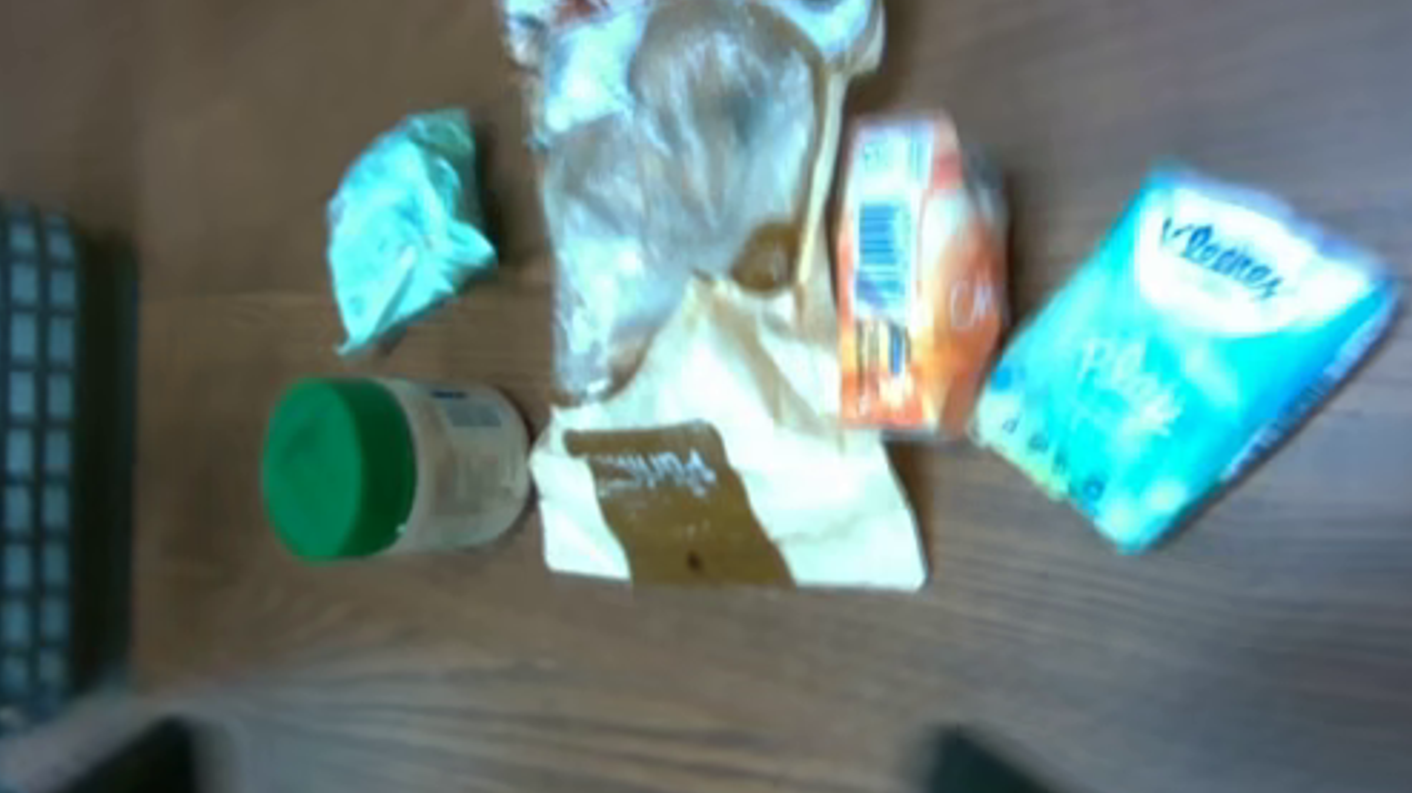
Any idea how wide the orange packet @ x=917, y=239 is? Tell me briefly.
Something like 4.0 centimeters.
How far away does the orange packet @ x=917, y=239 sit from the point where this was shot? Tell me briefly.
21.7 centimeters or so.
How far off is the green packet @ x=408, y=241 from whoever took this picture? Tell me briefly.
Roughly 38.4 centimeters from the viewpoint.
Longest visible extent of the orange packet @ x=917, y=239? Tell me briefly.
That's around 7.4 centimeters.
